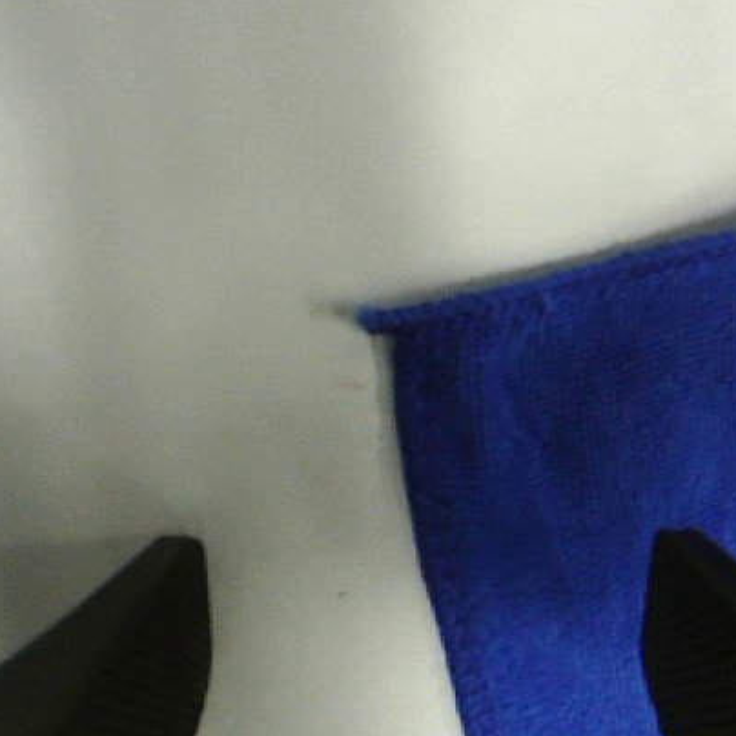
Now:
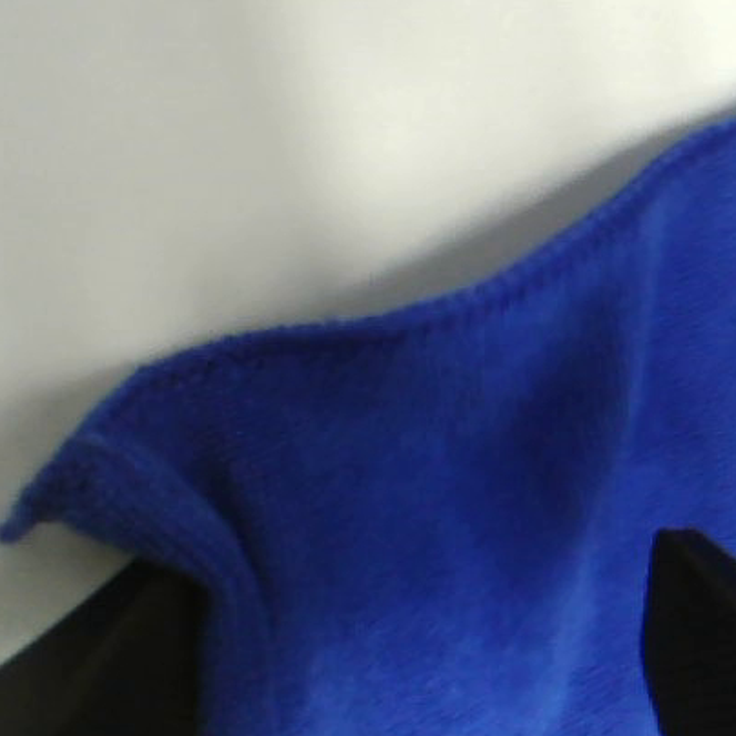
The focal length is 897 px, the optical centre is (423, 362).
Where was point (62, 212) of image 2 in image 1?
[618, 95]
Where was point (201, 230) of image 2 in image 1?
[715, 122]
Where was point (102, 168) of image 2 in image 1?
[655, 59]
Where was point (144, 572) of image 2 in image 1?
on the gripper
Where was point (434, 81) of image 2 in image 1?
out of view
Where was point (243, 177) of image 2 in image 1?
out of view
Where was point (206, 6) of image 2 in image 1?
out of view
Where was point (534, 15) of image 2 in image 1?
out of view
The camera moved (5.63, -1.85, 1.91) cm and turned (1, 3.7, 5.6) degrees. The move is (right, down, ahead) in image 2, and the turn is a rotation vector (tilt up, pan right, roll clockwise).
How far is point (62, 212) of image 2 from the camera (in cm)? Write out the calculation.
Same point in image 1: (618, 95)
Lens distortion: small
With the camera's turn undone = (618, 95) rotated by (-1, -3.7, -5.6) degrees = (532, 100)
Shift in x = 532 − 62 = 470 px
Pixels from centre = 532 − 423 = 109 px
Depth = (focal length × move right − pixels from centre × move ahead) / shift = (897 × 5.63 − 109 × 1.91) / 470 = (5050.11 − 208.19) / 470 = 4841.92 / 470 = 10.3 cm
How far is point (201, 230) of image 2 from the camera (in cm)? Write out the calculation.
Same point in image 1: (715, 122)
Lens distortion: small
With the camera's turn undone = (715, 122) rotated by (-1, -3.7, -5.6) degrees = (628, 119)
Shift in x = 628 − 201 = 427 px
Pixels from centre = 628 − 423 = 205 px
Depth = (focal length × move right − pixels from centre × move ahead) / shift = (897 × 5.63 − 205 × 1.91) / 427 = (5050.11 − 391.55) / 427 = 4658.56 / 427 = 10.9 cm
